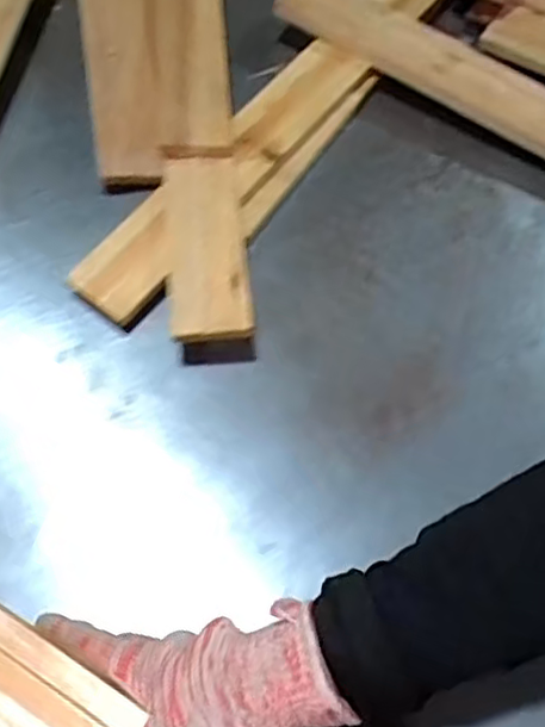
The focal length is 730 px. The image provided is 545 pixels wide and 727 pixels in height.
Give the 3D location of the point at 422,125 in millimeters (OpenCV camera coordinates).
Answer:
(142, -225, 683)

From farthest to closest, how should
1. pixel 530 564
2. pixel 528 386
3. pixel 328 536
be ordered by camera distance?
pixel 528 386 > pixel 328 536 > pixel 530 564

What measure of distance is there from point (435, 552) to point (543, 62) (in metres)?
0.512

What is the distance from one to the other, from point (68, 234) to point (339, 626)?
0.394 m

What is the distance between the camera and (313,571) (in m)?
0.521

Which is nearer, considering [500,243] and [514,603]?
[514,603]

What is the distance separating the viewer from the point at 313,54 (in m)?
0.673

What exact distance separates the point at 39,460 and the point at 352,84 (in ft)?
1.433

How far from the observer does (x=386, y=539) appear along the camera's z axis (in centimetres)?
52.8

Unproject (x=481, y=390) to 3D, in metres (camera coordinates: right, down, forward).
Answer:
(0.159, 0.019, 0.577)

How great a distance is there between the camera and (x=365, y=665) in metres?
0.361

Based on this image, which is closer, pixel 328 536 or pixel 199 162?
pixel 328 536

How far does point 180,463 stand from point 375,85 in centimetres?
39.5

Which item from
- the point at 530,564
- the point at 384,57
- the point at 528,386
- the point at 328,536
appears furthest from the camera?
the point at 384,57

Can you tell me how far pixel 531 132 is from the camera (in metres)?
0.650

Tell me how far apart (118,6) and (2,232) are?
0.242 metres

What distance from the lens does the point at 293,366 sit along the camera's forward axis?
56.8cm

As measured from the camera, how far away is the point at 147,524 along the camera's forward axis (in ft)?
1.715

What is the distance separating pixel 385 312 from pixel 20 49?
1.382 feet

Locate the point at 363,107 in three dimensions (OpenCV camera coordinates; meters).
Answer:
(0.086, -0.241, 0.675)

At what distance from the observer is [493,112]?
25.60 inches

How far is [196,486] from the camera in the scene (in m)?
0.530

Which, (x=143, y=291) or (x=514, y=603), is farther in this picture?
(x=143, y=291)
